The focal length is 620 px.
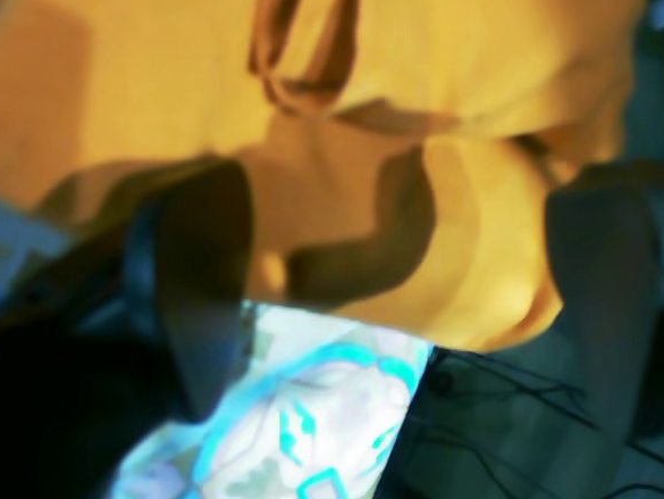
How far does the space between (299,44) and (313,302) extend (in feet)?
0.18

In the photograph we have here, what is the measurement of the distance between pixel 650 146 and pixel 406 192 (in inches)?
78.11

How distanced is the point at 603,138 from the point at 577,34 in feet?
0.13

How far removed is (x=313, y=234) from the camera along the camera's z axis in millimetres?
132

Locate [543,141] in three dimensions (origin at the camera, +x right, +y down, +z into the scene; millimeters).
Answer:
(58, -30, 162)

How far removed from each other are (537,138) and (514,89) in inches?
1.50

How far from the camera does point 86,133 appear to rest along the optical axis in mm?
94

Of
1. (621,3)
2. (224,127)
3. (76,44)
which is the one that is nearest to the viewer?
(76,44)

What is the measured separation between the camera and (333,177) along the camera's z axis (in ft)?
0.42

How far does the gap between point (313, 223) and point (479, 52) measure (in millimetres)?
49

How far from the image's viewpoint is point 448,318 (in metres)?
0.16

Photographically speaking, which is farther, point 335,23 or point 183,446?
point 183,446

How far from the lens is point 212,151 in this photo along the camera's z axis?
0.11m

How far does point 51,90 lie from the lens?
0.09m

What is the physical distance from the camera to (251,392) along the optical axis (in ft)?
0.53

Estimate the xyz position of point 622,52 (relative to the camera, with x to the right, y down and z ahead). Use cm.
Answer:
(7.3, -5.0, 14.5)

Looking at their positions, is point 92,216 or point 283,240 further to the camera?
point 283,240

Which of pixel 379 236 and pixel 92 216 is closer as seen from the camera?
pixel 92 216

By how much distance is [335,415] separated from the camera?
0.582ft

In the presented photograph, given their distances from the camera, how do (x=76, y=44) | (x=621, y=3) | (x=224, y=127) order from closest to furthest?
1. (x=76, y=44)
2. (x=224, y=127)
3. (x=621, y=3)

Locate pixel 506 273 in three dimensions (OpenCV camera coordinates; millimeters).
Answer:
(48, 7, 165)

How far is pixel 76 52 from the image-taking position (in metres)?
0.09

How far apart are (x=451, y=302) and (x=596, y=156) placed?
2.34 inches
